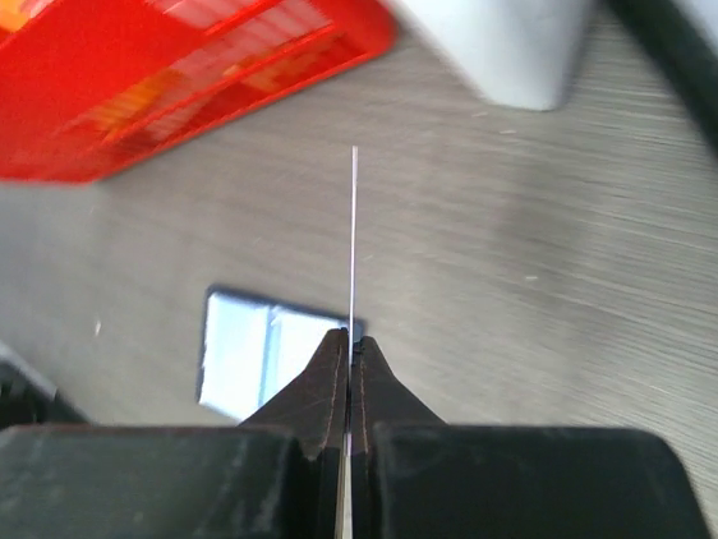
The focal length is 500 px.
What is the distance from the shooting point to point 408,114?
34.2 centimetres

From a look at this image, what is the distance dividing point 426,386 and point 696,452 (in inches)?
5.99

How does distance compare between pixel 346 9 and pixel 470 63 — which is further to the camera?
pixel 346 9

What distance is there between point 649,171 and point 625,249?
1.69 inches

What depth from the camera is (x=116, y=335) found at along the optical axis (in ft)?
1.66

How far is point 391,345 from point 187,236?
22.4 cm

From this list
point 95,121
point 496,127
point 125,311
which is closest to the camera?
point 496,127

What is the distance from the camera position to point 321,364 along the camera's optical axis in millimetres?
113

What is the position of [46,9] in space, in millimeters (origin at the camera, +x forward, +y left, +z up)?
(232, 144, 120)

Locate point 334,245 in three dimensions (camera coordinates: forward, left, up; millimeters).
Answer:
(371, 18, 17)

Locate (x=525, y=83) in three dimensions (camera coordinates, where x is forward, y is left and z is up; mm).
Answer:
(251, -83, 93)

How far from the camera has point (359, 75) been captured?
36.2cm

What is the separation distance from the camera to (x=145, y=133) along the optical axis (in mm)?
412

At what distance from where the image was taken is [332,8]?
0.28 m

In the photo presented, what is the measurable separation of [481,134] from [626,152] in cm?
8.4

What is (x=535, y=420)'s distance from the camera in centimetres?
29.3

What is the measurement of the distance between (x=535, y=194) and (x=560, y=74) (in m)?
0.07

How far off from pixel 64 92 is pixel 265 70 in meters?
0.13

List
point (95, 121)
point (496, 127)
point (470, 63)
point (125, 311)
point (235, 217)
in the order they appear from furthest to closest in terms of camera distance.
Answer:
point (125, 311) → point (235, 217) → point (95, 121) → point (496, 127) → point (470, 63)

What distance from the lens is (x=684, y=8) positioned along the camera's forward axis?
0.22 meters

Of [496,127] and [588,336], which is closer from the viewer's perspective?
[588,336]

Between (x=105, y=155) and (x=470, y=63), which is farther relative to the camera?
(x=105, y=155)

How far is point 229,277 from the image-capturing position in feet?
1.39
